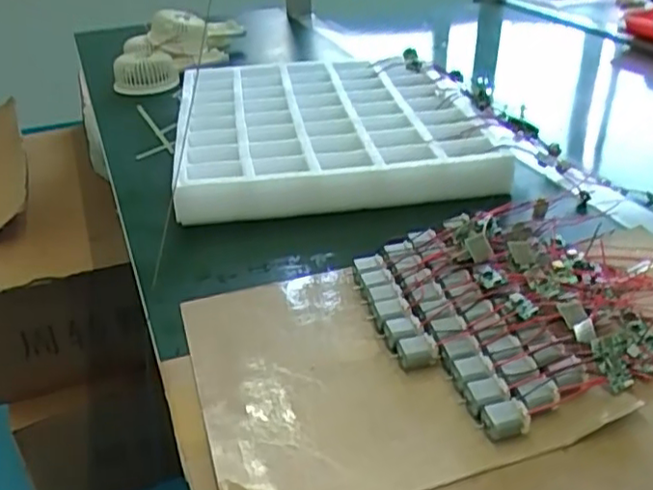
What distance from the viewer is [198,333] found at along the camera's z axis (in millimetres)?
451

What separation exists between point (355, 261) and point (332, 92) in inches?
11.76

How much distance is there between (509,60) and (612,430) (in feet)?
3.923

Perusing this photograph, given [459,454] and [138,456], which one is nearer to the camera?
[459,454]

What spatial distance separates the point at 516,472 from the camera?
1.136 ft

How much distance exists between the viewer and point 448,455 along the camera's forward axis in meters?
0.354

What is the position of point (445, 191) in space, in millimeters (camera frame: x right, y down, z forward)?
(107, -48, 581)

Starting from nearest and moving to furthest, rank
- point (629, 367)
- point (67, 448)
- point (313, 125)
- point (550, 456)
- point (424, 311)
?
point (550, 456) → point (629, 367) → point (424, 311) → point (313, 125) → point (67, 448)

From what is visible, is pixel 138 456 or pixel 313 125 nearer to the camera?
pixel 313 125

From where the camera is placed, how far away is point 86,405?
1.126 metres

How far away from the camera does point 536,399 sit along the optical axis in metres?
0.368

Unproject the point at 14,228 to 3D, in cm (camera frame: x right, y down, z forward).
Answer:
(-46.8, -2.5, 97.2)

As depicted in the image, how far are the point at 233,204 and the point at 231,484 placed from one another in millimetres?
274

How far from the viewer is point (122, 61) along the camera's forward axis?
2.792 ft

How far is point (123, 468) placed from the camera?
118.9cm

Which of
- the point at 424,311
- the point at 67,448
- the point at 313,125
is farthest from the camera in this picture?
the point at 67,448

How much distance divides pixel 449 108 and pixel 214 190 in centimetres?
28.2

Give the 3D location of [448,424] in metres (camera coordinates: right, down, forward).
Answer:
(0.071, 0.104, 0.372)

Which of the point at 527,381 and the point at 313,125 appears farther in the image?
the point at 313,125

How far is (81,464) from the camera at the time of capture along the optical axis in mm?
1173

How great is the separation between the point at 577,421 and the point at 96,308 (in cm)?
81.1

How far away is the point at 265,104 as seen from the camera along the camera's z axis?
2.299 ft

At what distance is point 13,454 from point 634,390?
1096 millimetres
